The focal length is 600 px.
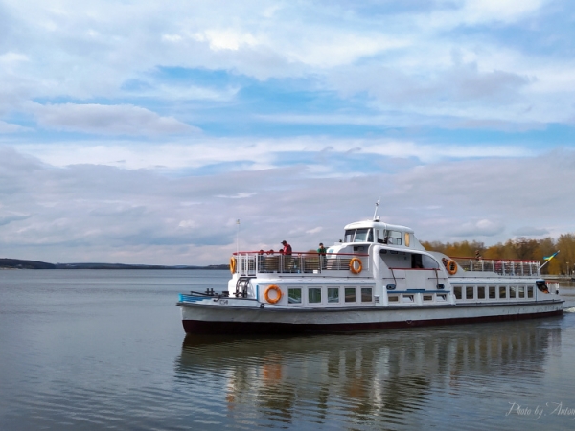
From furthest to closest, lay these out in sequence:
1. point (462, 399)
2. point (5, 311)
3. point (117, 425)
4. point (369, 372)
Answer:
point (5, 311) > point (369, 372) > point (462, 399) > point (117, 425)

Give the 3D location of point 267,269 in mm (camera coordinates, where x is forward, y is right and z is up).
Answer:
(28781, -943, -2598)

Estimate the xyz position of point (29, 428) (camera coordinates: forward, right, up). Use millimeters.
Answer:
(13763, -5968, -4933)

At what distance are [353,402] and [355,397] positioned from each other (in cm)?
58

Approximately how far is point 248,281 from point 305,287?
2721 millimetres

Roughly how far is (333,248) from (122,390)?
1672 cm

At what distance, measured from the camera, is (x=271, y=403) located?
637 inches

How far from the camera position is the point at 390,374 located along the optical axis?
20.5 meters

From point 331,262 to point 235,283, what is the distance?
4.96 metres

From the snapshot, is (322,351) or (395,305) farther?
(395,305)

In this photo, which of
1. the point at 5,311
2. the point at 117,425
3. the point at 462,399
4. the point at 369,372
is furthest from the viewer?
the point at 5,311

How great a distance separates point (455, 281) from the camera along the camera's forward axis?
112 ft

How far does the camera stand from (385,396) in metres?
17.2

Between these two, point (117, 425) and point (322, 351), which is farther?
point (322, 351)

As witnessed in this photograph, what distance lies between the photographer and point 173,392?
57.4 feet

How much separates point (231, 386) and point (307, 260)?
12.1 meters

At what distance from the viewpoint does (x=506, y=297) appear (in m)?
37.8

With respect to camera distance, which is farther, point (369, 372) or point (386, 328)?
point (386, 328)

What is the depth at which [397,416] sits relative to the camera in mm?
15031

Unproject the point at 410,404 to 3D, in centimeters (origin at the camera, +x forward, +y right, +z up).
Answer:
(1623, 330, -508)

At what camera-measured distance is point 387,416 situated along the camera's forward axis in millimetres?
15009

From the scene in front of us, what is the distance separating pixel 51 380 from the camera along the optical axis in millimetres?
19158

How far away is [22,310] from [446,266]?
33.7 metres
